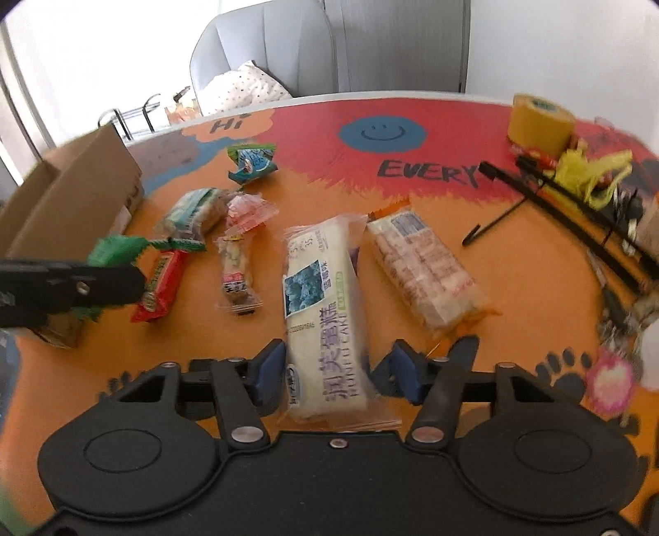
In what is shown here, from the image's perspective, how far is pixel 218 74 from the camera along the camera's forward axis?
0.768 metres

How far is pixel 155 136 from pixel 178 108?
4.570 ft

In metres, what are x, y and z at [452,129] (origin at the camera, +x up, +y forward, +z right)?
(0.165, 0.310, 0.131)

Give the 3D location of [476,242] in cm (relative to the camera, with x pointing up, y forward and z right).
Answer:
(2.2, 20.7, 10.1)

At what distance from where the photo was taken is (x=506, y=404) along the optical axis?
6.3 cm

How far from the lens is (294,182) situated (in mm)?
269

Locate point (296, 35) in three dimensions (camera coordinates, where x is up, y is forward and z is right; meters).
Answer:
(0.709, 0.714, -0.124)

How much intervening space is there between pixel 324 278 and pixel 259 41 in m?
0.971

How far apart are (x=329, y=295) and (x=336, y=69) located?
32.58 inches

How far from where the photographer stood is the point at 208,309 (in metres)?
0.197

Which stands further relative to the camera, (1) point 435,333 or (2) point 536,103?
(2) point 536,103

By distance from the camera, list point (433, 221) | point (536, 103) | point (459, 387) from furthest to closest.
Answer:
point (536, 103), point (433, 221), point (459, 387)

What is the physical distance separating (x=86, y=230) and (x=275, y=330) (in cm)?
19.2

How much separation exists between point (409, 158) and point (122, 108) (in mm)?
2468

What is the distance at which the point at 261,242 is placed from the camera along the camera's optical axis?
228 mm

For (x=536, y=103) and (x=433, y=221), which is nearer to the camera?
(x=433, y=221)

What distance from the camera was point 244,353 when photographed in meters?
0.175

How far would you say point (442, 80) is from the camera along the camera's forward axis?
5.032 ft

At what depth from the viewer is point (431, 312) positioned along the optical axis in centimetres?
15.4

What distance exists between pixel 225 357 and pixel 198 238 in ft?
0.305

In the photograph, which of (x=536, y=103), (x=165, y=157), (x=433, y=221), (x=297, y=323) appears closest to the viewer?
(x=297, y=323)

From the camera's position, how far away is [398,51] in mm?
1422

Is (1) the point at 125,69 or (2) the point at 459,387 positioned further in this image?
(1) the point at 125,69
